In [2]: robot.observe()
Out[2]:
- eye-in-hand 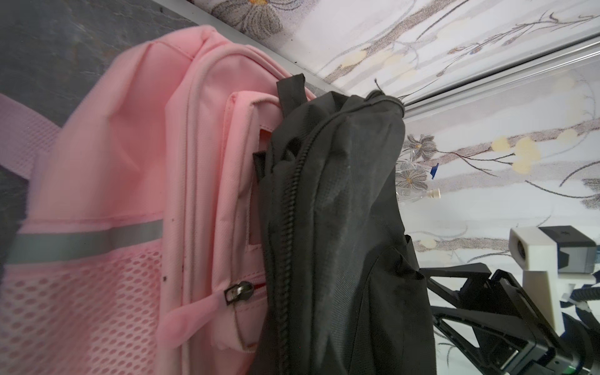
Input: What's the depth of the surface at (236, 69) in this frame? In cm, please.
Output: 12.5 centimeters
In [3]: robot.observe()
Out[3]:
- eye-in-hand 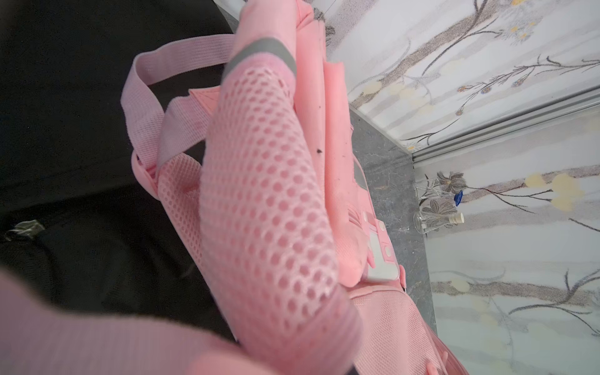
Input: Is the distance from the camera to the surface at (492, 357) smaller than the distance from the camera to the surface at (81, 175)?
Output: No
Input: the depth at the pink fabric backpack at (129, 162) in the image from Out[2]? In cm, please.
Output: 9.4 centimeters
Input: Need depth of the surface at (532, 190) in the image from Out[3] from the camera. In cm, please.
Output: 55.7 centimeters
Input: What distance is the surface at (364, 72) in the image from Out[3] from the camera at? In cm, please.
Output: 47.8 centimeters
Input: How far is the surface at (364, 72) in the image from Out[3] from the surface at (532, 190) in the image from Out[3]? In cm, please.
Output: 53.8 centimeters
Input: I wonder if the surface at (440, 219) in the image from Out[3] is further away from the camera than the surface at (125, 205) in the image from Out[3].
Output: Yes
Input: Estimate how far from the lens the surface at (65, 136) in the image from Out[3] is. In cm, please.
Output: 16.5 centimeters
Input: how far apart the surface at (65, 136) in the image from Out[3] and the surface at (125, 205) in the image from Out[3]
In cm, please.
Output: 6.4 centimeters
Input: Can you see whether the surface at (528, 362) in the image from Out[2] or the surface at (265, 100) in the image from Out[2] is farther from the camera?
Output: The surface at (528, 362) in the image from Out[2]
